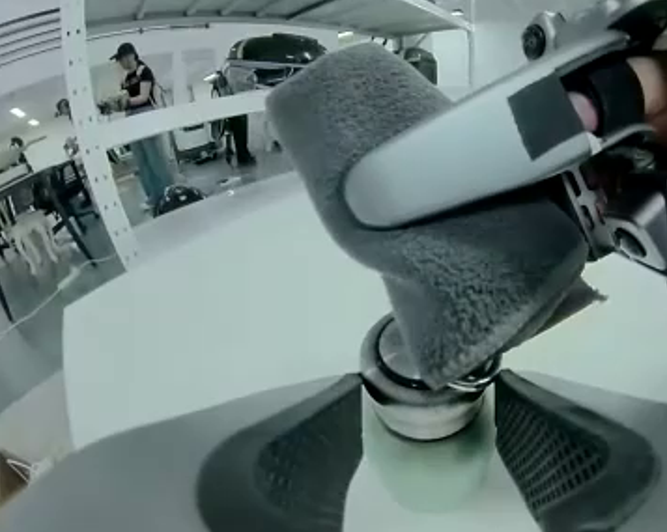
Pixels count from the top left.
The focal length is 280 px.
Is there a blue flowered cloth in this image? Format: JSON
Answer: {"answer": false}
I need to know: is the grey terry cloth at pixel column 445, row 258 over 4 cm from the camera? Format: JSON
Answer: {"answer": true}
